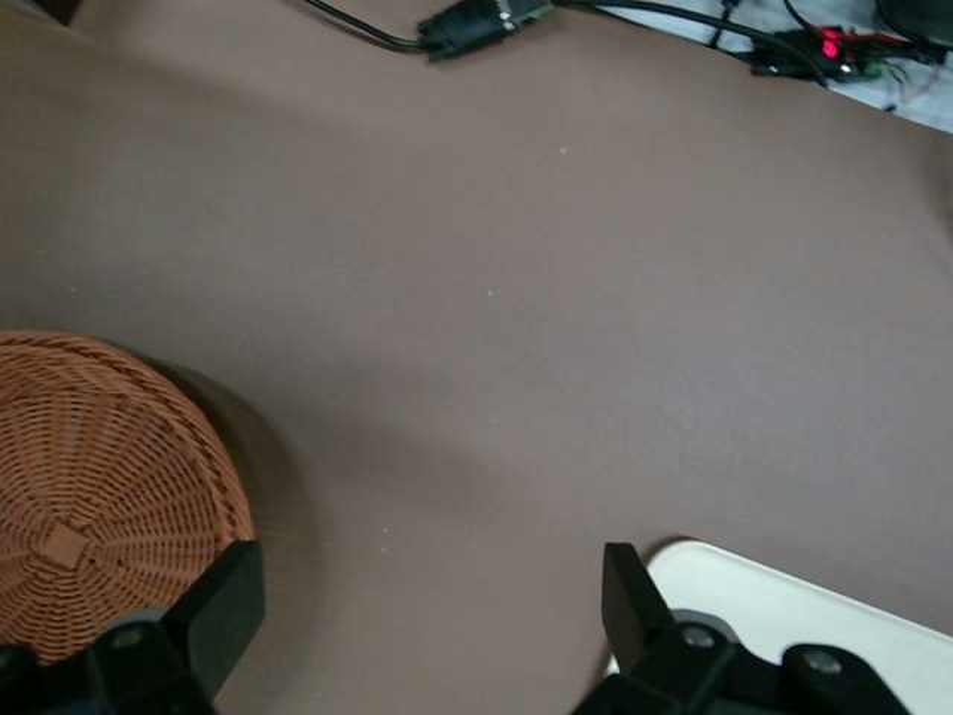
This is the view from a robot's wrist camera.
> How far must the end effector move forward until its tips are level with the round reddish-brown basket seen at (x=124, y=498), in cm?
Approximately 21.9 centimeters.
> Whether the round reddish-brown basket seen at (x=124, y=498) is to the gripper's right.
No.
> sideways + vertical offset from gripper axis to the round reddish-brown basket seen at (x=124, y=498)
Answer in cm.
Left by 22.9 centimeters, down by 7.5 centimeters.
